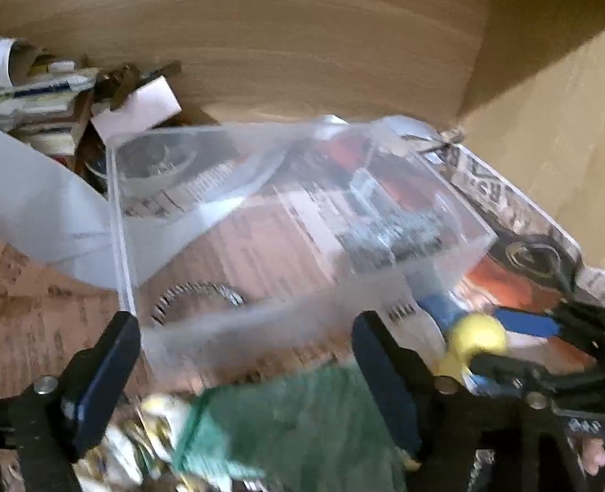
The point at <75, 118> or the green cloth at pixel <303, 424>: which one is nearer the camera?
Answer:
the green cloth at pixel <303, 424>
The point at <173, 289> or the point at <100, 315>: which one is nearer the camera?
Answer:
the point at <100, 315>
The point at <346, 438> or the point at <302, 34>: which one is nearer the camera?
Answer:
the point at <346, 438>
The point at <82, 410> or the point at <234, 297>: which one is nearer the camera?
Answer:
the point at <82, 410>
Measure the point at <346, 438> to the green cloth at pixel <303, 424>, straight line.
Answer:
about 1.0 inches
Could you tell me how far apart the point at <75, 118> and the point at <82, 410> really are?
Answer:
about 8.4 inches
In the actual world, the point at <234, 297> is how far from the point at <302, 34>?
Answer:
about 10.9 inches
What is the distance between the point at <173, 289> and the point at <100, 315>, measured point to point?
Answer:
about 2.1 inches
